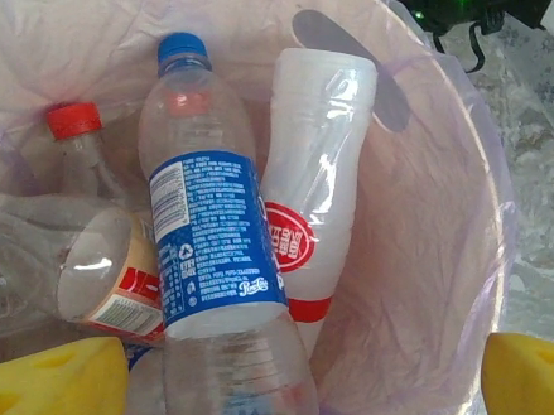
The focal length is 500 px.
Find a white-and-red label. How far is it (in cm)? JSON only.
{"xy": [290, 232], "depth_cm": 25.4}
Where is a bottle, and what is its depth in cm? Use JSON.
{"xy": [240, 385], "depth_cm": 19.8}
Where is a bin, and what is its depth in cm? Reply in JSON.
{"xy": [27, 6], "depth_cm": 23.4}
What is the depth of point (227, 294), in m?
0.205
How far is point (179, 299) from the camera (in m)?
0.209
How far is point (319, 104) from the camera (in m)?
0.253
